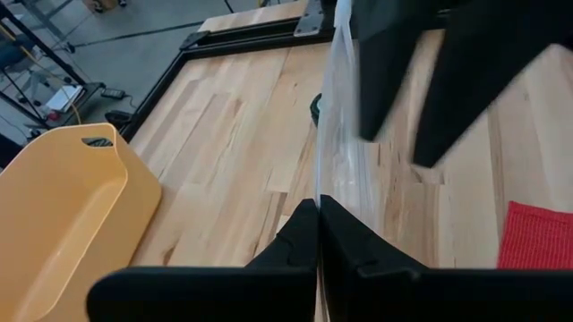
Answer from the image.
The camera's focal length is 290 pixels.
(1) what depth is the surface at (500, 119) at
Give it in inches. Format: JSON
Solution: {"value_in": 13.2}
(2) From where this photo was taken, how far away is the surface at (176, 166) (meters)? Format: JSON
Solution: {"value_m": 0.469}
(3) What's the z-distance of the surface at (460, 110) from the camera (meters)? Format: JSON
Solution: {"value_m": 0.094}
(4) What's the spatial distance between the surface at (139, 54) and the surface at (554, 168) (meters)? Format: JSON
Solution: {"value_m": 3.449}
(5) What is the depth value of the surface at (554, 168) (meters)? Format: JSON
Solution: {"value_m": 0.286}
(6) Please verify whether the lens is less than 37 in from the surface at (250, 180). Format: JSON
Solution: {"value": true}
